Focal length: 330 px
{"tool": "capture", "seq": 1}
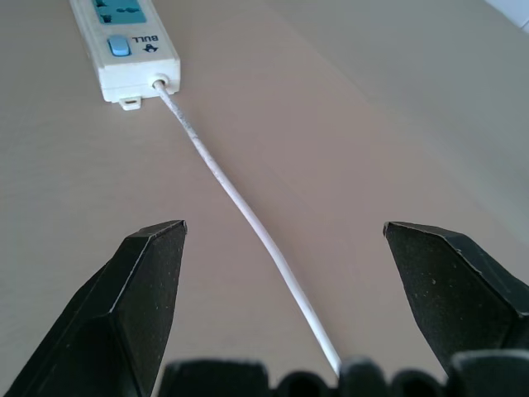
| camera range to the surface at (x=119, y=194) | 9.1 inches. |
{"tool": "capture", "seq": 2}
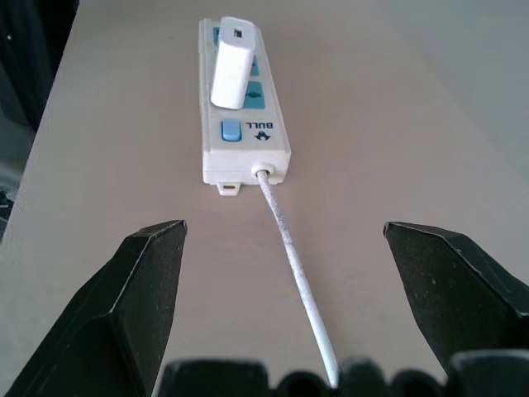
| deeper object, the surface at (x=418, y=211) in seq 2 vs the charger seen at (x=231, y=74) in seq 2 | The surface at (x=418, y=211) in seq 2. |
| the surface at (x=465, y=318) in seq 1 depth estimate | 2.7 inches. |
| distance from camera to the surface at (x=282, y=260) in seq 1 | 9.1 inches. |
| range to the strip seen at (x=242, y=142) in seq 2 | 8.5 inches. |
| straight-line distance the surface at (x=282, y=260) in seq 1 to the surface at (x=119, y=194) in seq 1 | 4.9 inches. |
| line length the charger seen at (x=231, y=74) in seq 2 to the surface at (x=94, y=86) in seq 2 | 6.1 inches. |
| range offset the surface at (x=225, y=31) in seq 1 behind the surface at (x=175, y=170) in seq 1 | 4.1 inches. |
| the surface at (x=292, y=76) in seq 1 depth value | 13.9 inches. |
